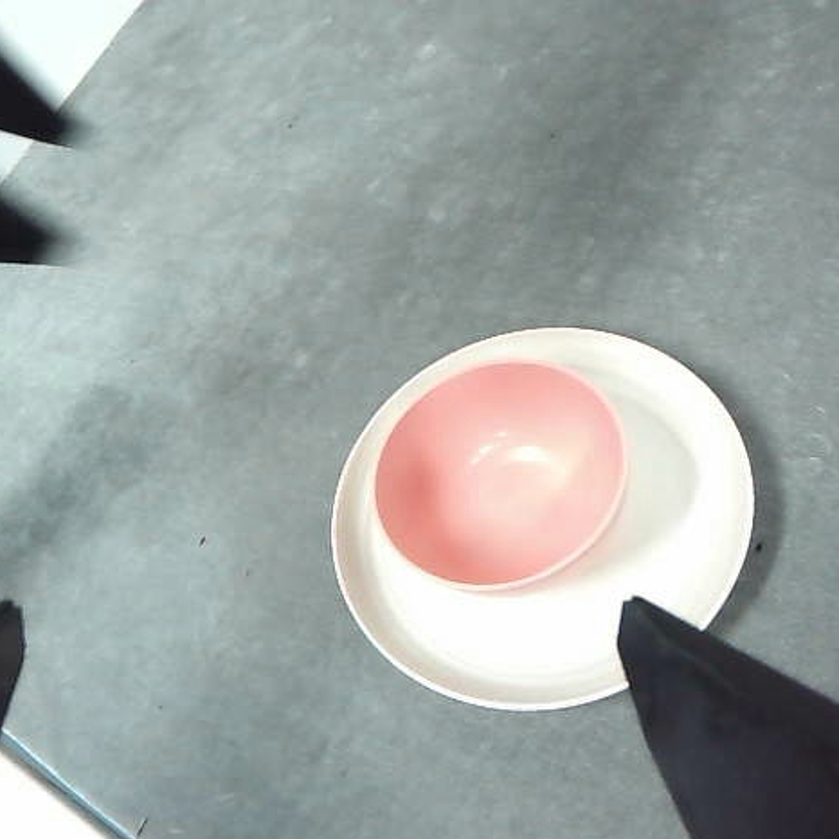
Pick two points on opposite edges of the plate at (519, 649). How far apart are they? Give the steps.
Actual size ≈ 19.9 cm
Edges: (375, 644), (706, 387)
Size in pixels = √((706 - 375)² + (644 - 387)²) = 419 px
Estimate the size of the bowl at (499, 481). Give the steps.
Actual size ≈ 11.7 cm
Edges: (380, 519), (622, 431)
Size in pixels = √((622 - 380)² + (519 - 431)²) = 258 px
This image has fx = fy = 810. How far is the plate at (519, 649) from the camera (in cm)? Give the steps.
Depth = focal length · actual size / size in pixels = 810 · 19.9 / 419 = 38.5 cm
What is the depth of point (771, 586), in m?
0.353
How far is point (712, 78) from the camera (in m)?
0.507
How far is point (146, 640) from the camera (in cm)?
47.3
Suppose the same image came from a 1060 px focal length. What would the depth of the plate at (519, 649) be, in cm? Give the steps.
Depth = focal length · actual size / size in pixels = 1060 · 19.9 / 419 = 50.3 cm
